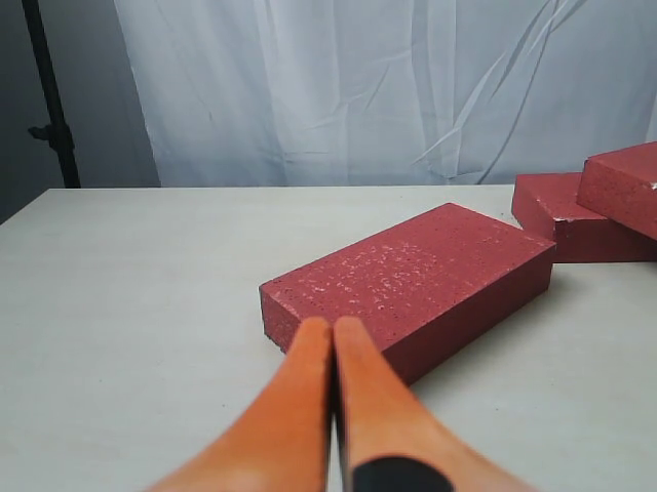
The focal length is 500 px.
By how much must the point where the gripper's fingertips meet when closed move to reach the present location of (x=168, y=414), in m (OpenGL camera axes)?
(-0.111, -0.101, -0.233)

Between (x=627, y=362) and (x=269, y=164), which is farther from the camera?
(x=269, y=164)

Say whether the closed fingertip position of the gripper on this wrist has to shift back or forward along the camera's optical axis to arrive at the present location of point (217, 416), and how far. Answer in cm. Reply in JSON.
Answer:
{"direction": "forward", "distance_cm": 23.0}

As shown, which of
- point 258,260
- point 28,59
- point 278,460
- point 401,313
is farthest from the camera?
point 28,59

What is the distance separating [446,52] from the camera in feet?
2.16

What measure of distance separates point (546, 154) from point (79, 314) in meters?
0.61

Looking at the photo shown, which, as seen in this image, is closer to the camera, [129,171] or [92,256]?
[92,256]

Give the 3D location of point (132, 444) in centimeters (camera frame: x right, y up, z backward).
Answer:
(-12.6, -14.4, -33.2)

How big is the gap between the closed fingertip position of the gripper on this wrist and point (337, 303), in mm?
260

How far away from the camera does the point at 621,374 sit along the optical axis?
37.7 cm

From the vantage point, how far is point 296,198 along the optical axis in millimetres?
671

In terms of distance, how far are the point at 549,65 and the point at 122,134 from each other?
600 mm

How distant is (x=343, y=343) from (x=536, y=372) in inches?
13.04

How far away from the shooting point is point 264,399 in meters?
0.08

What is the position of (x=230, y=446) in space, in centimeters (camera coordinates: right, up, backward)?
(-1.3, -3.0, -6.8)

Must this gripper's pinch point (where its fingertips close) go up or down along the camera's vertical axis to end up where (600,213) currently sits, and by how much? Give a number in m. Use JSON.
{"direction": "up", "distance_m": 0.041}

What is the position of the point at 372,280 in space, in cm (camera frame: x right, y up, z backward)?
(3.6, -4.6, -40.4)

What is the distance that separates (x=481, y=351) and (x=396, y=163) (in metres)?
0.38

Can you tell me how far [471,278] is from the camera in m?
0.40

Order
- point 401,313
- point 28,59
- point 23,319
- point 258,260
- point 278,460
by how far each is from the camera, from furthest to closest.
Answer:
point 28,59 → point 258,260 → point 23,319 → point 401,313 → point 278,460

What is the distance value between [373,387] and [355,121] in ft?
2.11

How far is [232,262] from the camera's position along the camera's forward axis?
52.8 cm

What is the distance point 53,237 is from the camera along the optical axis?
0.59 meters

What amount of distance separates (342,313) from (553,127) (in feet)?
1.59

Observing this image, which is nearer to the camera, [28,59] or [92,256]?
[92,256]

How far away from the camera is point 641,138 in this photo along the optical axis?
696 mm

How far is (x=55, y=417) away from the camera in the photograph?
0.35m
